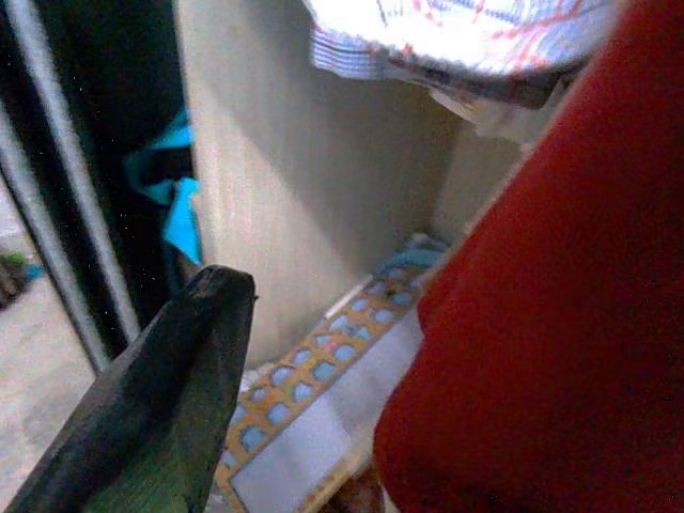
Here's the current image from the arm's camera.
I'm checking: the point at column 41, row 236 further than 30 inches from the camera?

Nope

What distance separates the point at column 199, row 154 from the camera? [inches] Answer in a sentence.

The point at column 199, row 154 has a depth from the camera of 15.2 inches.

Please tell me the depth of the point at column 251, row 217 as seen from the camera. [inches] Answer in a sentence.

The z-distance from the camera to the point at column 251, row 217 is 18.0 inches.

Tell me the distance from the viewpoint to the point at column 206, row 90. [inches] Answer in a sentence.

The depth of the point at column 206, row 90 is 14.1 inches.

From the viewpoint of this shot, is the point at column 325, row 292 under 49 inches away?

Yep

